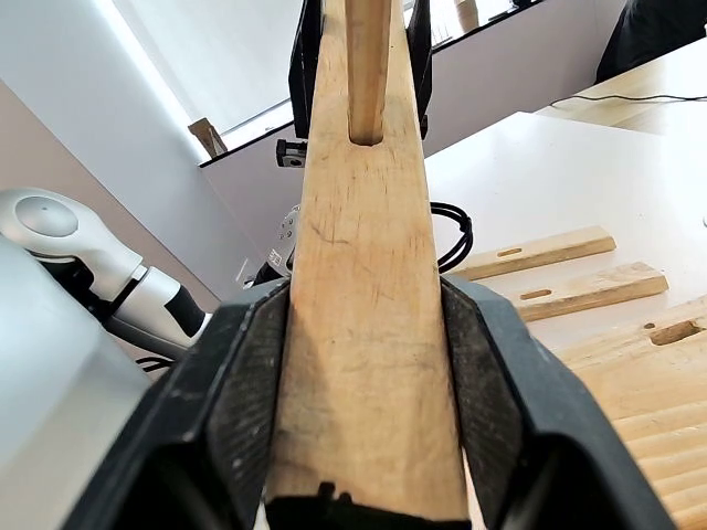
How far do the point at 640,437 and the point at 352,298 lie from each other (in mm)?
246

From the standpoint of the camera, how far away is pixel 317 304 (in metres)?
0.090

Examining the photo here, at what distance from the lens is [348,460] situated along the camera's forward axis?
72mm

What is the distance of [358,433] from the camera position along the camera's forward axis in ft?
0.244

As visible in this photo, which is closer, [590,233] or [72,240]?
[72,240]

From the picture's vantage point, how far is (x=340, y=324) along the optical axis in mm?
87

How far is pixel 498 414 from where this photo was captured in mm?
59

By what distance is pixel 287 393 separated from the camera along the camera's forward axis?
0.078 meters

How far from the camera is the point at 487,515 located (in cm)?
6.3

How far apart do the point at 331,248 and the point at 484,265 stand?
391 millimetres

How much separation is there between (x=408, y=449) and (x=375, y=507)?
0.013 meters

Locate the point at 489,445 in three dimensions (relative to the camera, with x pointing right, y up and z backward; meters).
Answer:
(0.024, -0.032, -0.062)

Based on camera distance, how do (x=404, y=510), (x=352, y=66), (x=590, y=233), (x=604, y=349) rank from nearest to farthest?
(x=404, y=510) < (x=352, y=66) < (x=604, y=349) < (x=590, y=233)

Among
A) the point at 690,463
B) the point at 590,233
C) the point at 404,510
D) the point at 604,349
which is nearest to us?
the point at 404,510

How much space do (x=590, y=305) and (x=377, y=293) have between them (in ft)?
1.112

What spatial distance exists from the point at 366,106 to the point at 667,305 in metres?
0.361

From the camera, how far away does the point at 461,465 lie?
2.83 inches

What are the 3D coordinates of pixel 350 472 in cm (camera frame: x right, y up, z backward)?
(-0.2, -4.2, -7.1)

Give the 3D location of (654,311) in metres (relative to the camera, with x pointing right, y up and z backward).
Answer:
(0.274, -0.037, -0.314)

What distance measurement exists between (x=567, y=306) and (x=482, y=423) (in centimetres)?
33.7

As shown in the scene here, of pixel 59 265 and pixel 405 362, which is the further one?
pixel 59 265

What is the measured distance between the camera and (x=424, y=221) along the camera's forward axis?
0.102 metres
